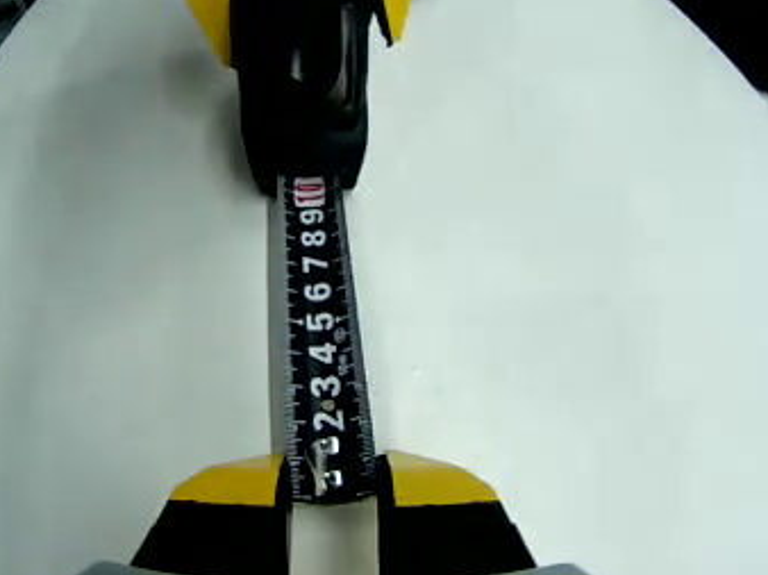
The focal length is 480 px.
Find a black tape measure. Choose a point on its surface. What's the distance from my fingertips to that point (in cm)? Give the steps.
Where the fingertips would meet: at (335, 451), depth ≈ 12.5 cm
Black tape measure: at (326, 398), depth ≈ 12.4 cm
Forward = object depth − fingertip depth = 12.4 − 12.5 = -0.1 cm
Right of the fingertips ≈ -0.3 cm
Down from the fingertips ≈ -1.7 cm
Total distance = √(forward² + right² + down²) = √((-0.1)² + (-0.3)² + (-1.7)²) = 1.7 cm
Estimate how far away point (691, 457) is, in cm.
11.7
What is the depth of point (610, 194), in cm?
18.5
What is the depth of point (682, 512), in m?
0.11
